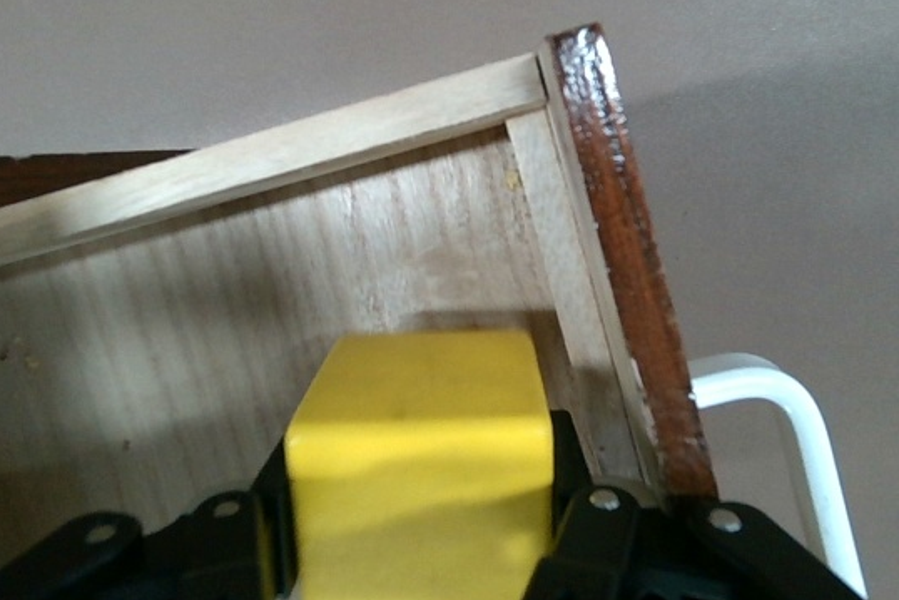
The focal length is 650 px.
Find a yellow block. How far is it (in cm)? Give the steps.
Position in the image: (421, 433)
Edges: (289, 467), (552, 467)
Apparent size = 552 - 289 = 263 px
True size ≈ 4.7 cm
Depth = focal length × true size / apparent size = 650 × 4.7 / 263 = 11.6 cm
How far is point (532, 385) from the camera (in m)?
0.131
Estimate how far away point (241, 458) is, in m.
0.183
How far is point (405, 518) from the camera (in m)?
0.115
